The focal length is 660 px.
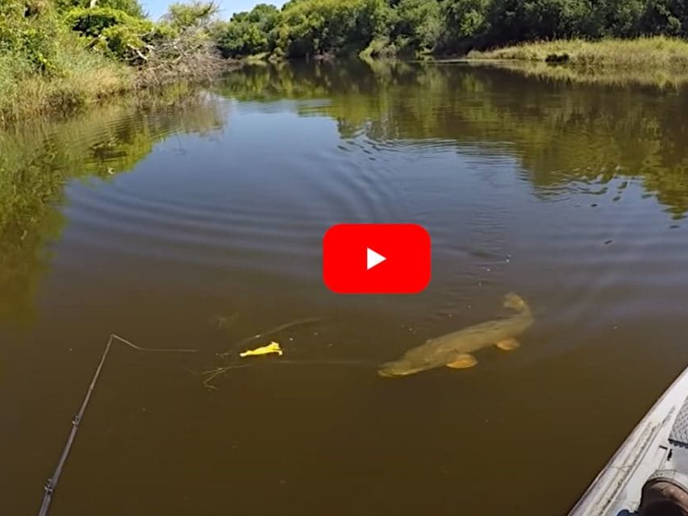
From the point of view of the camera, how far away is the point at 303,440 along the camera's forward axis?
3.73 metres

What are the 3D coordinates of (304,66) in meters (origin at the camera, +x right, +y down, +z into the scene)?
(-2.84, -13.85, 48.04)

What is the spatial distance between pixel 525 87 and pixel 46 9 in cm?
1558

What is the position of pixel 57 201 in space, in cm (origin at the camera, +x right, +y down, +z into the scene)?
(-390, -78, 919)

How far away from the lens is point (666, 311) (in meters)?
4.88

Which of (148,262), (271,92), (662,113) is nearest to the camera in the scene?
(148,262)

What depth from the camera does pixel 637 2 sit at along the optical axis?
1250 inches

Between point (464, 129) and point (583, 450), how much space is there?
1026 cm

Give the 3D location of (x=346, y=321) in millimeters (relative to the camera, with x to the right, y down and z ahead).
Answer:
(20, 490, 5128)

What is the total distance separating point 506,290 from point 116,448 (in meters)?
3.21

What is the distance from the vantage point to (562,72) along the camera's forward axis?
86.0ft

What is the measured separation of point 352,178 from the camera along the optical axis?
9.16 metres

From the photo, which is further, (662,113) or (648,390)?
(662,113)

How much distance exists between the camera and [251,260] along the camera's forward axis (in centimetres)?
634

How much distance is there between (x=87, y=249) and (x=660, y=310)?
218 inches

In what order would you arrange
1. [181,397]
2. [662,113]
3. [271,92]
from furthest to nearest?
[271,92] > [662,113] > [181,397]

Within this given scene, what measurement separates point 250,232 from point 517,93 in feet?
47.5

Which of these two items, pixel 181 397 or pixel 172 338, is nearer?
pixel 181 397

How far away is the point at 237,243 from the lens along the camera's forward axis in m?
6.83

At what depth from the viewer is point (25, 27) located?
63.3 feet

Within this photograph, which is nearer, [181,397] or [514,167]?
[181,397]

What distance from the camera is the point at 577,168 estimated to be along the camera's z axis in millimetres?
9393

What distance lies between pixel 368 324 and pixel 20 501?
2.57m
